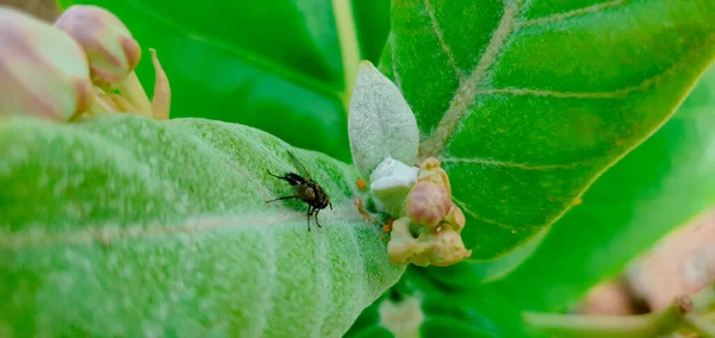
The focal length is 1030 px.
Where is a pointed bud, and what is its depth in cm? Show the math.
Location: (103, 43)
Edges: (72, 6), (128, 75)
Size in the image = √((128 - 72)² + (75 - 6)²) = 89 px
Real size ≈ 1.1 cm
Distance from the camera = focal length · real size / size in the image = 1030 · 1.1 / 89 = 12.7 cm
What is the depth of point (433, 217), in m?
0.122
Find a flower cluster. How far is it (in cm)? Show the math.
Location: (429, 223)
Edges: (424, 265), (435, 158)
Size in the image = √((435 - 424)² + (265 - 158)²) = 108 px
Real size ≈ 1.3 cm
Distance from the camera = focal length · real size / size in the image = 1030 · 1.3 / 108 = 12.4 cm
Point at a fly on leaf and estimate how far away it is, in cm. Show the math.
Location: (304, 189)
Edges: (288, 151), (321, 226)
Size in the image = √((321 - 288)² + (226 - 151)²) = 82 px
Real size ≈ 1.0 cm
Distance from the camera = focal length · real size / size in the image = 1030 · 1.0 / 82 = 12.6 cm
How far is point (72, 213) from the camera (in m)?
0.097
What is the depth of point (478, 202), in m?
0.163
